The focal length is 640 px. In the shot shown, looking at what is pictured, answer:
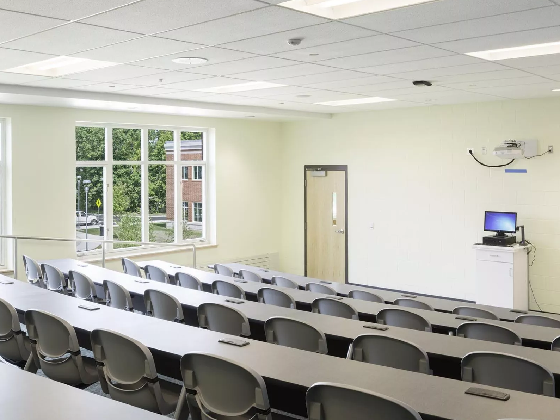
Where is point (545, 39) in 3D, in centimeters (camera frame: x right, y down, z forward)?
(205, -132, 510)

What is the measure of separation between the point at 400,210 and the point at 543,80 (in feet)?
12.1

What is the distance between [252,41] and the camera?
5.01 m

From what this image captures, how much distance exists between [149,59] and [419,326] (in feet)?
10.9

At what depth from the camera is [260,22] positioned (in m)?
4.37

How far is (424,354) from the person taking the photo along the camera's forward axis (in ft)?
11.3

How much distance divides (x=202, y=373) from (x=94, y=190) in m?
7.62

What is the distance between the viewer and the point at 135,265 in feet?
23.6

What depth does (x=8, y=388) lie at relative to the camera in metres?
2.43

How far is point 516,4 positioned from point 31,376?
3.44m

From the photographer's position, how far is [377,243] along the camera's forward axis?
10808mm

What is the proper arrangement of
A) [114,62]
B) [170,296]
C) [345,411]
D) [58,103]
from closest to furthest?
[345,411], [170,296], [114,62], [58,103]

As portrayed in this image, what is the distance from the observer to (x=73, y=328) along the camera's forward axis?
363cm

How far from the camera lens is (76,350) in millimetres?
3590

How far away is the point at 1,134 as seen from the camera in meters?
8.87

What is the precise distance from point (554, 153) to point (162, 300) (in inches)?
249

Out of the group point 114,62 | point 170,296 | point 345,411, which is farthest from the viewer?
point 114,62

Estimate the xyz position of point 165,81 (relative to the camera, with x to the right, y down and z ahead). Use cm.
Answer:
(-129, -144, 719)

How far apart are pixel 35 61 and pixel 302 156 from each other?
22.0 feet

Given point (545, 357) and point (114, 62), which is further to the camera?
point (114, 62)

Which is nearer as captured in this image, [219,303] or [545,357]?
[545,357]

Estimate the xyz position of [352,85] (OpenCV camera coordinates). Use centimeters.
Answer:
(83, -144, 750)

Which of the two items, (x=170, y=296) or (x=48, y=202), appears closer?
(x=170, y=296)
